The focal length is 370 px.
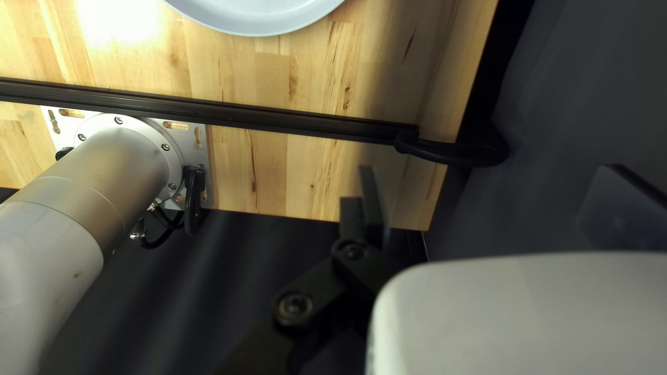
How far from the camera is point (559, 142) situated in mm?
377

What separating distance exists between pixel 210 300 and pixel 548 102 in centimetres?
53.2

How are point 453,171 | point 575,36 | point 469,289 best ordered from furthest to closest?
point 453,171 > point 575,36 > point 469,289

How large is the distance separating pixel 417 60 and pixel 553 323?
344 mm

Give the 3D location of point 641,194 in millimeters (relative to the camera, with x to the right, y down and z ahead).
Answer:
(101, 3, 120)

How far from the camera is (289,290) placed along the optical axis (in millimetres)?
96

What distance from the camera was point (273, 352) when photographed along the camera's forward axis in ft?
0.279

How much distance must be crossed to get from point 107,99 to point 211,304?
33.1 centimetres

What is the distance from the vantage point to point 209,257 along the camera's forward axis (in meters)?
0.635

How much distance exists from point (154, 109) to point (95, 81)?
71 millimetres

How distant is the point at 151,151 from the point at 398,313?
1.334 ft

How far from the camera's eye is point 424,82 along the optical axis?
1.252ft

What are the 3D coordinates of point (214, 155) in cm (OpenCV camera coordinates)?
(-13.9, -3.6, 44.5)

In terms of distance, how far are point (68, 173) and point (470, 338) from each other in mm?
375

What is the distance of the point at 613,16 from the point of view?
0.323m

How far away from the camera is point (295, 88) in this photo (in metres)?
0.393

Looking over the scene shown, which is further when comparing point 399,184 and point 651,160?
point 399,184

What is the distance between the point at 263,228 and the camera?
67.9 cm

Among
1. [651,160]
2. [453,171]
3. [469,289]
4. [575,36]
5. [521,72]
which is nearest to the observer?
[469,289]

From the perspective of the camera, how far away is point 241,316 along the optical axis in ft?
1.828

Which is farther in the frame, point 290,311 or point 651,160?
point 651,160

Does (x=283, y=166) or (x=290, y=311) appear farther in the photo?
(x=283, y=166)

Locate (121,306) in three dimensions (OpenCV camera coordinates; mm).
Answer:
(-318, 184, 561)
